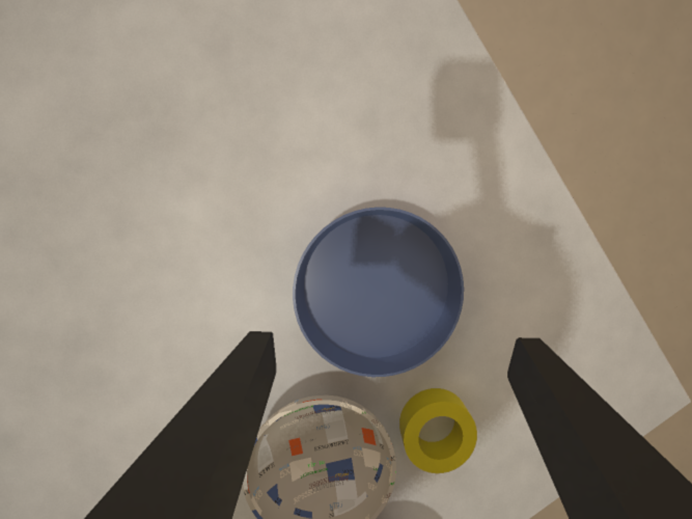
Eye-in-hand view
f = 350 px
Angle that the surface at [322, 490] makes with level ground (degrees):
33
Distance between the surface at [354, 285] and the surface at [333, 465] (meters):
0.134
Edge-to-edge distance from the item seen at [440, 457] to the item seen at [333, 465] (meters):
0.010
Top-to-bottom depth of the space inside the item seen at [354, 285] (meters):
0.019
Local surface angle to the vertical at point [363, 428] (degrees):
55
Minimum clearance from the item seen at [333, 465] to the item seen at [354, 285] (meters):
0.017
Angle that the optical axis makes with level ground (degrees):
82
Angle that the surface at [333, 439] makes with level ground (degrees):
0
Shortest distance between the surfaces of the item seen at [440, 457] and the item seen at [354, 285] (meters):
0.032
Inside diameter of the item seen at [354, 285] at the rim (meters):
0.109
